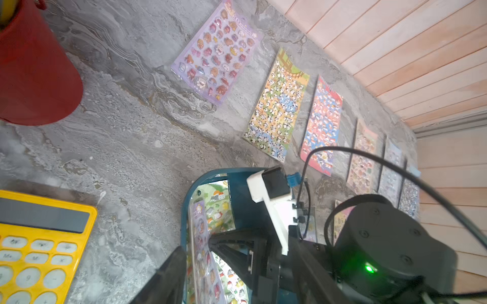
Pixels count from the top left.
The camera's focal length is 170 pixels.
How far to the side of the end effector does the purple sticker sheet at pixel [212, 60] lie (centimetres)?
4.7 to the left
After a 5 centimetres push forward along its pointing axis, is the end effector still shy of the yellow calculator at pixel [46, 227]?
Yes.
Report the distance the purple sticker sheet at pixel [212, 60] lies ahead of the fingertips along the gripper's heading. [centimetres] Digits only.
27.5
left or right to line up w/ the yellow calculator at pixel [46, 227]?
left
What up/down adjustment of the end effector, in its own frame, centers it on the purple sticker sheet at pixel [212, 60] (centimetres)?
9.2 up
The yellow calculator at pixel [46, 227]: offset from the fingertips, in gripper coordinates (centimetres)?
19.4 to the left, 5.0 down, 6.0 forward
